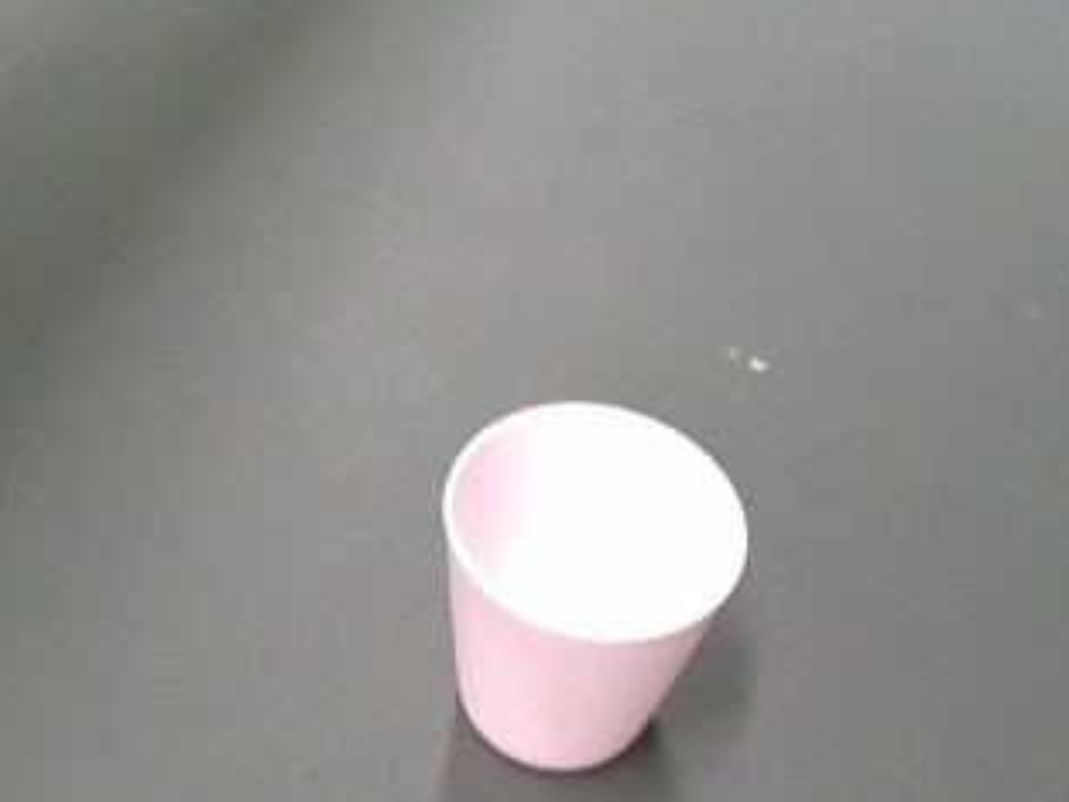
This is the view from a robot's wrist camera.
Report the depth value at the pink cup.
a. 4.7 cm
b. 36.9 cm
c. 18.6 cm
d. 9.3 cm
b. 36.9 cm
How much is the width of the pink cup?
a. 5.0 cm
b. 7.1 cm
b. 7.1 cm
